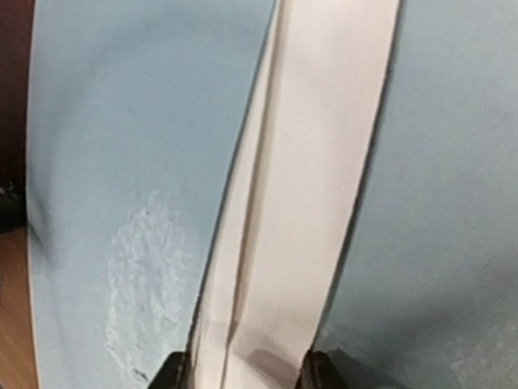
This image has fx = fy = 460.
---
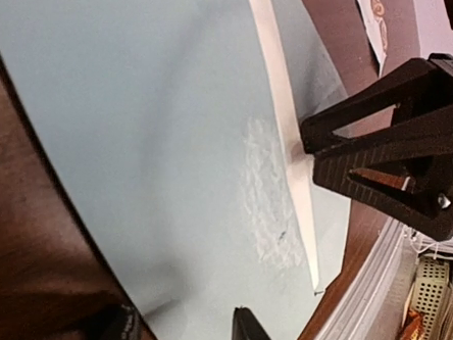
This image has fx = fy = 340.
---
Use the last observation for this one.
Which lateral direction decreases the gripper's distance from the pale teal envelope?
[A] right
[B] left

B

